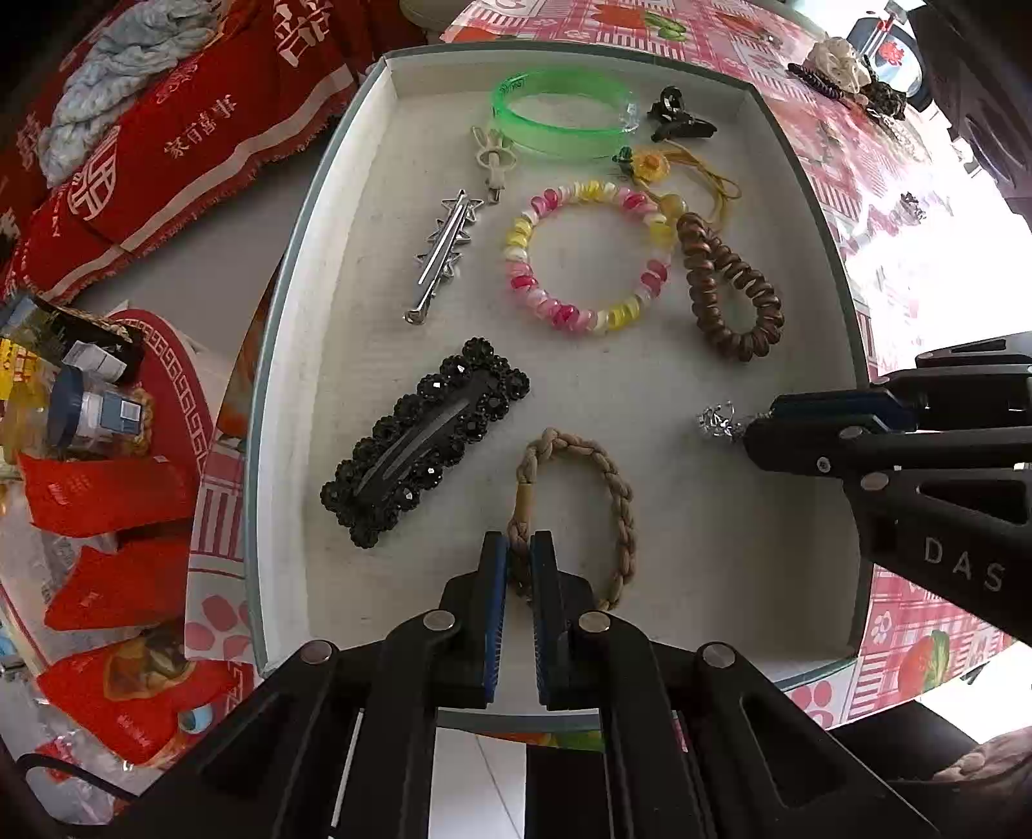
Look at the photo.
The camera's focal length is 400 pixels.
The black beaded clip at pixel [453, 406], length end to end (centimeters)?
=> ~7.9 centimeters
